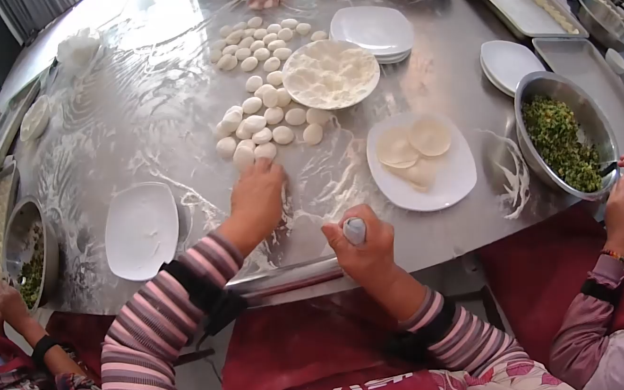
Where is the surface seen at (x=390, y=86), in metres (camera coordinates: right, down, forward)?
(0.155, -0.217, 0.538)

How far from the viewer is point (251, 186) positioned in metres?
0.39

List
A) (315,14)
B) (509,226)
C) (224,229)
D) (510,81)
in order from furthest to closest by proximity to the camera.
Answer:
(315,14), (510,81), (509,226), (224,229)

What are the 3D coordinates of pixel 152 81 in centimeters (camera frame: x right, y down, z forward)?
(-41.5, -27.1, 61.6)

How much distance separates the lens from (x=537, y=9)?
24.65 inches

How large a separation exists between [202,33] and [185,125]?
31.1 cm

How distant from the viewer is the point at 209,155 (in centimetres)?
51.0

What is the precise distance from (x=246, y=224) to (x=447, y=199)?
0.31m

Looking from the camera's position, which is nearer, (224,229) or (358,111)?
(224,229)

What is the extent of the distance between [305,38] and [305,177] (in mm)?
357

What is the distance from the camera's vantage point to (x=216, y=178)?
1.620 feet

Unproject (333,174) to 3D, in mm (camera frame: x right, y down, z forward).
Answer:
(36, -34, 475)

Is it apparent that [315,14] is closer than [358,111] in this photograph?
No

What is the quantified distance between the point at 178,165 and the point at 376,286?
0.41 meters

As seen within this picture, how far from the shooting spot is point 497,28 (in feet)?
2.03

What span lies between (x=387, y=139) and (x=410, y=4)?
18.94 inches

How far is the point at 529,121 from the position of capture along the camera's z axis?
432 mm

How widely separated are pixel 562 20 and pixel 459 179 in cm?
85.9

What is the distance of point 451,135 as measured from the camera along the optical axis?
0.46m

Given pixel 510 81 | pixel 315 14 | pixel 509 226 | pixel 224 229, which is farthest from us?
pixel 315 14

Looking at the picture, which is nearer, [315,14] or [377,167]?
[377,167]

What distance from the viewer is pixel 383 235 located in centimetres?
31.8

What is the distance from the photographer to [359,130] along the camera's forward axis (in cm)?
49.8
